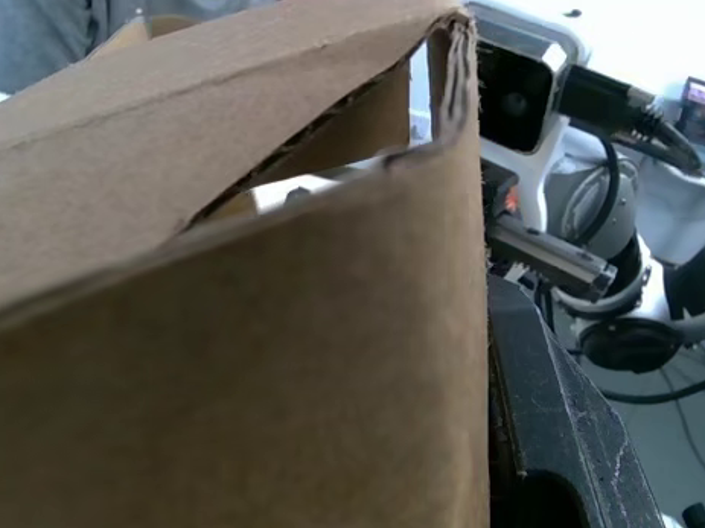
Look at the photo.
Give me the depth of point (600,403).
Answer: 6.6 cm
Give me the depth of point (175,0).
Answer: 79.7 cm
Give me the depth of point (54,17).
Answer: 77.3 cm
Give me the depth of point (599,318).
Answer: 39.1 cm
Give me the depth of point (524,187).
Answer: 20.0 cm
